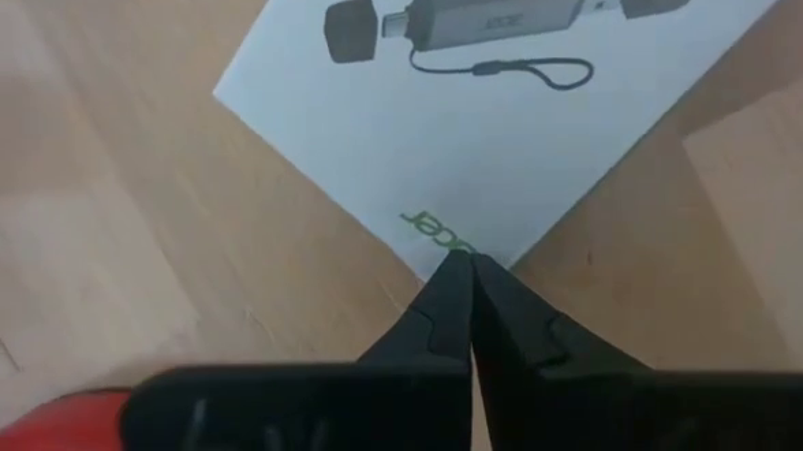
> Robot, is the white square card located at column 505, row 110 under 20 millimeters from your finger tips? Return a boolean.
false
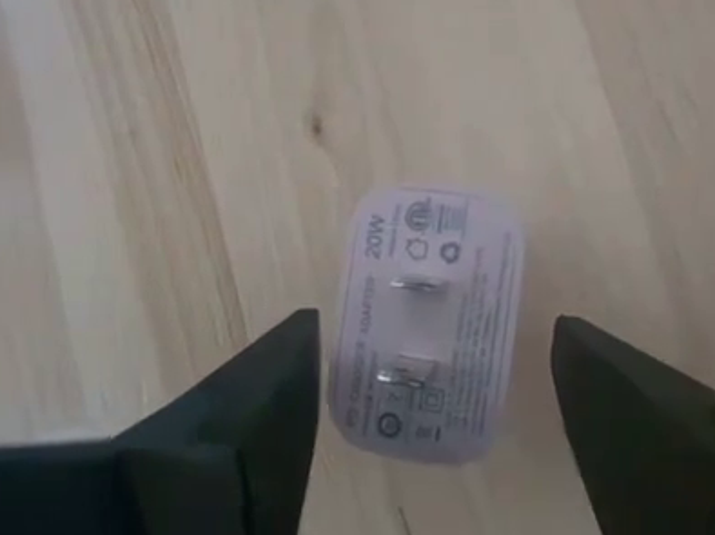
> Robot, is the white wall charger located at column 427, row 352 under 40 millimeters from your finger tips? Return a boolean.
true
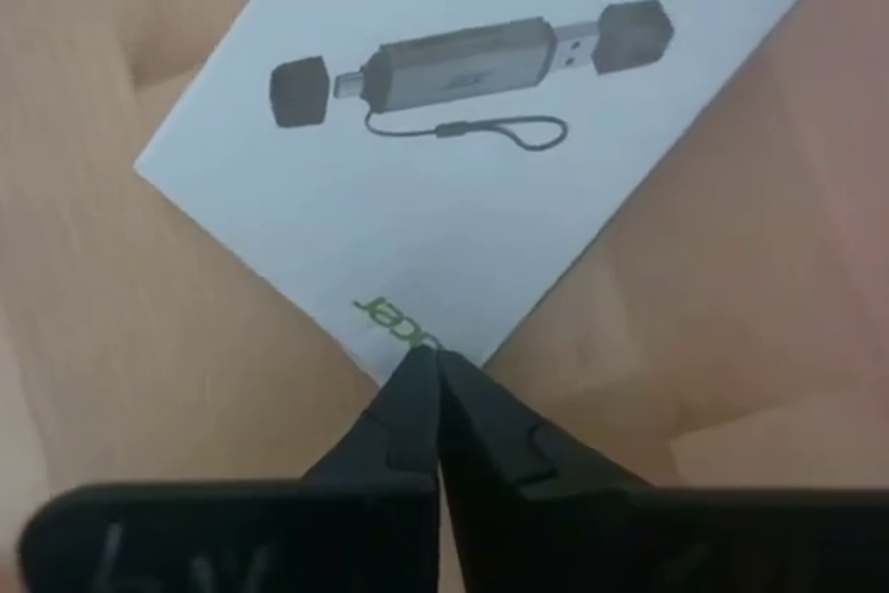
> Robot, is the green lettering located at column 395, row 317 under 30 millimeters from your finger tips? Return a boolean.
true
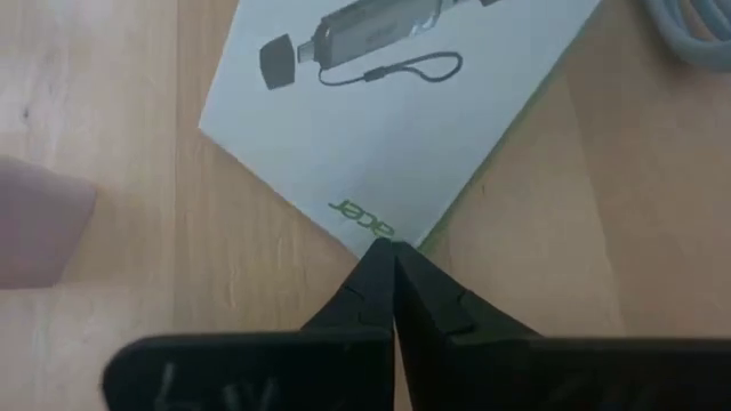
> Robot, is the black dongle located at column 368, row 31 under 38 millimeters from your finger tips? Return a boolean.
false
